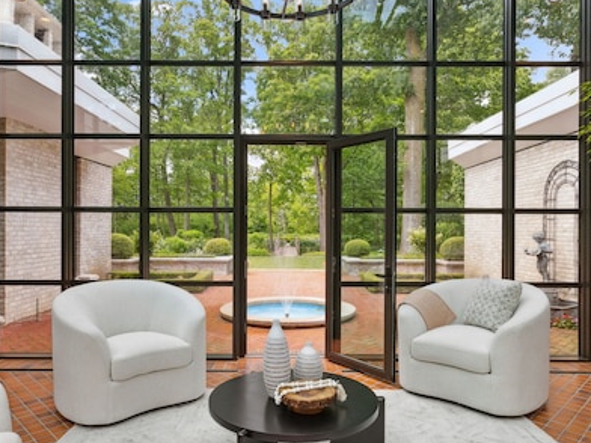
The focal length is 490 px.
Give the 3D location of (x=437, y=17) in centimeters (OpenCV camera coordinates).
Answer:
(131, -188, 446)

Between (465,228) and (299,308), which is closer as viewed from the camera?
(465,228)

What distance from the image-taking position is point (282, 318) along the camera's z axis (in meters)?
6.15

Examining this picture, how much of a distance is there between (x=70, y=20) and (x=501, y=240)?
4408mm

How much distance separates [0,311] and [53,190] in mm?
1208

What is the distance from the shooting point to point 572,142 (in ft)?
14.6

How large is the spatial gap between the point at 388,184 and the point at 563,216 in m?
1.81

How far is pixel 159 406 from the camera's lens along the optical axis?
3.20 meters

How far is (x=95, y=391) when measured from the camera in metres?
2.95

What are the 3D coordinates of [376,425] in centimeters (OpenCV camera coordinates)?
(40, 102, 247)

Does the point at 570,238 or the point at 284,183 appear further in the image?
the point at 284,183

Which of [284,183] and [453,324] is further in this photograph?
[284,183]

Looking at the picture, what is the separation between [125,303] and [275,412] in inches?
68.3

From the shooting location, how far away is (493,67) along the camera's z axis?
14.7 ft

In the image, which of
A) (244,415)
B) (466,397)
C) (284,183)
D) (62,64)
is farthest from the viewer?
(284,183)

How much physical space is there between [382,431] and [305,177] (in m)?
5.23

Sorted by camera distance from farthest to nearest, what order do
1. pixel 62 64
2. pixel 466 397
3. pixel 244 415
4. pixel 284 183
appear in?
pixel 284 183 > pixel 62 64 > pixel 466 397 > pixel 244 415

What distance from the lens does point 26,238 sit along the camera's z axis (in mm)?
4382

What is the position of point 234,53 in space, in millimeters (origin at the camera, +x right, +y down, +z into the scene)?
(-561, -1547, 4421)

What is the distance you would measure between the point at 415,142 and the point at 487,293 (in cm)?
153

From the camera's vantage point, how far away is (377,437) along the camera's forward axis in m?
2.46

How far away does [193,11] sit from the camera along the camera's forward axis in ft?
14.6

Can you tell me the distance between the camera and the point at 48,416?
10.3ft
